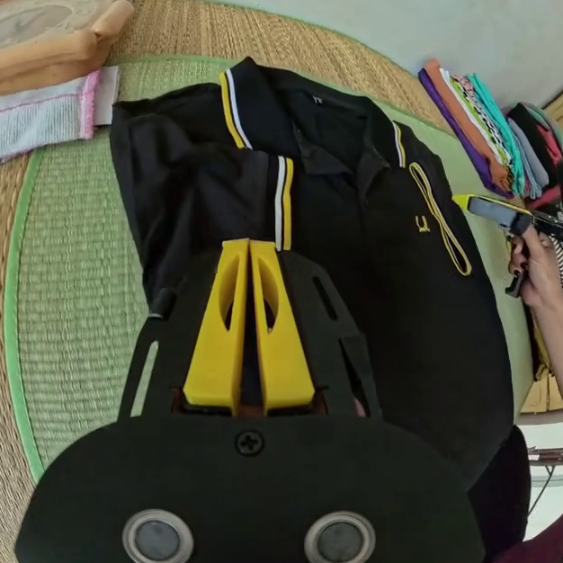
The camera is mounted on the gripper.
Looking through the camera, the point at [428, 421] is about 30.8 cm away.
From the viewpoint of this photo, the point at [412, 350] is 32.2 cm away.
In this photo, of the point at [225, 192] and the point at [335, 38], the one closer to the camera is the point at [225, 192].
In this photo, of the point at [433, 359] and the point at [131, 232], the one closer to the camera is the point at [131, 232].
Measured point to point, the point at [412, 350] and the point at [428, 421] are 11.6 cm apart.
